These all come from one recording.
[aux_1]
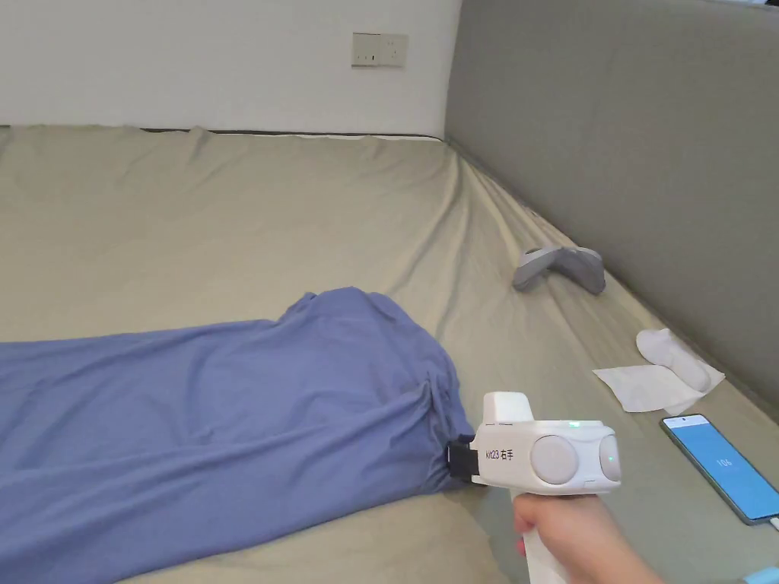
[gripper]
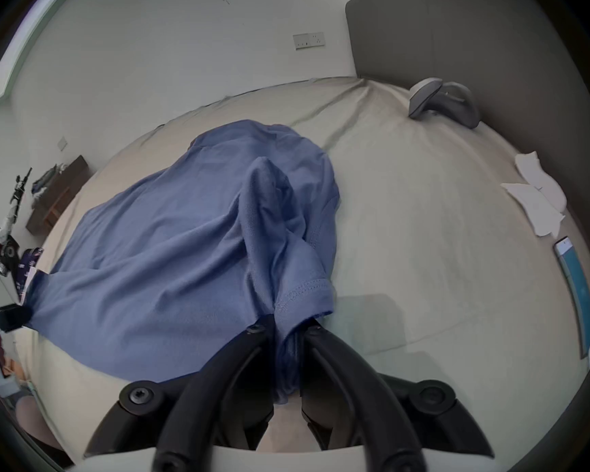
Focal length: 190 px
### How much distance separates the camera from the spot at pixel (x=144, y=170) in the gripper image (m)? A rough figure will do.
0.40

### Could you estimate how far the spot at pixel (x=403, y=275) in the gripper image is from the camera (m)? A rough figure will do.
0.12

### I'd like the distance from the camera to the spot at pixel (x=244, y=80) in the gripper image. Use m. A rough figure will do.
0.88

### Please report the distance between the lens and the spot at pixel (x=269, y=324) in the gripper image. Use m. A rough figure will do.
0.10

